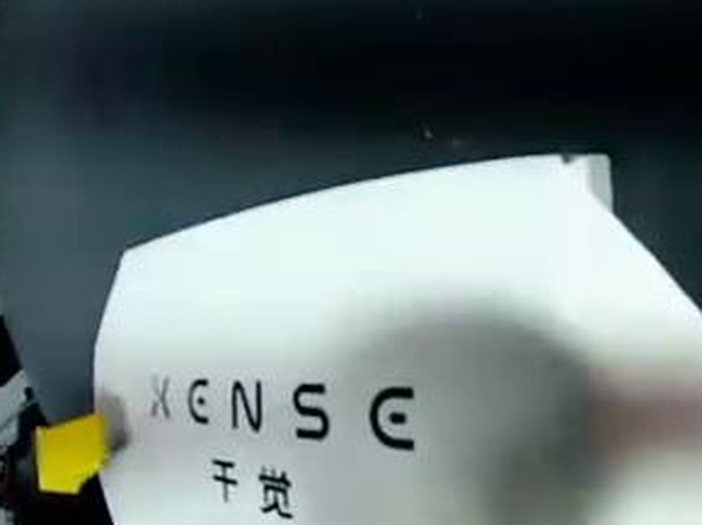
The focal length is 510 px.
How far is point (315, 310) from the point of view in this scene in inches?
5.26

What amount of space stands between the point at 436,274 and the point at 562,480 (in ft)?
0.184

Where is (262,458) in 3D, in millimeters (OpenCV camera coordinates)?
(-29, 56, 144)

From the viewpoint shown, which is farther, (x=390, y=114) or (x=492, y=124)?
(x=390, y=114)

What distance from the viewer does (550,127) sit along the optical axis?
0.138m

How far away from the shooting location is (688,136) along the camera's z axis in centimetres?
11.4

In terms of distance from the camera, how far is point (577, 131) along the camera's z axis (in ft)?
0.439

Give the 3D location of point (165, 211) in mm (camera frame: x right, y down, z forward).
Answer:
(-103, -31, 265)

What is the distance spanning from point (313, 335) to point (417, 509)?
0.051 m

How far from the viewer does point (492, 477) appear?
100 millimetres

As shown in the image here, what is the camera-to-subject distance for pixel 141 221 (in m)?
0.284

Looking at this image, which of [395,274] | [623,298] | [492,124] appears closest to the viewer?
[623,298]

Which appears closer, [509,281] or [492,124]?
[509,281]

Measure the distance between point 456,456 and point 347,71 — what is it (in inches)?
5.38

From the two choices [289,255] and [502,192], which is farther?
[289,255]

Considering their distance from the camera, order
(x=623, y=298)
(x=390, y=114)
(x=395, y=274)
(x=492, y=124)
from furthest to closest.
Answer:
(x=390, y=114) → (x=492, y=124) → (x=395, y=274) → (x=623, y=298)

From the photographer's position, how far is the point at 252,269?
0.156m

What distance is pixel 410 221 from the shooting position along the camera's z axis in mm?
127

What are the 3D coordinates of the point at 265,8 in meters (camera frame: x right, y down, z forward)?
(-0.045, -0.107, 0.197)

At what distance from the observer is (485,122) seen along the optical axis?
151mm

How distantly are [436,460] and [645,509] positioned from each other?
48mm

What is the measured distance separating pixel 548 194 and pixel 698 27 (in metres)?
0.070
